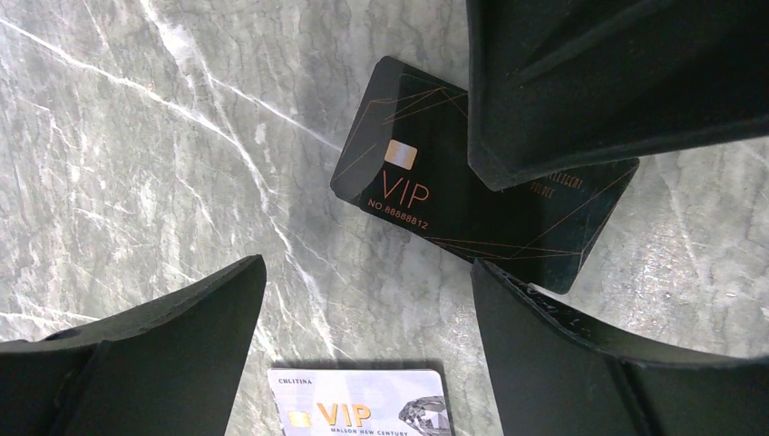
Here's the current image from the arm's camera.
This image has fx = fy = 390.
Which side of the black card located at x=530, y=226, left or right as the camera sees it, would you poke so that it slides closer to the silvery-white card located at x=335, y=401?
Answer:
Right.
Measuring horizontal pixel position from the image's left edge, is the black card located at x=530, y=226 farther from that edge than the silvery-white card located at x=335, y=401?
Answer:
Yes.
If you cropped rows off the bottom of the photo one at a time, which of the silvery-white card located at x=335, y=401 or the black card located at x=530, y=226 would disappear first?
Answer:
The silvery-white card.
If a banner gradually covered the image from the bottom up, which of the silvery-white card located at x=335, y=401 or the black card located at x=530, y=226 would be hidden first?
Answer:
The silvery-white card.
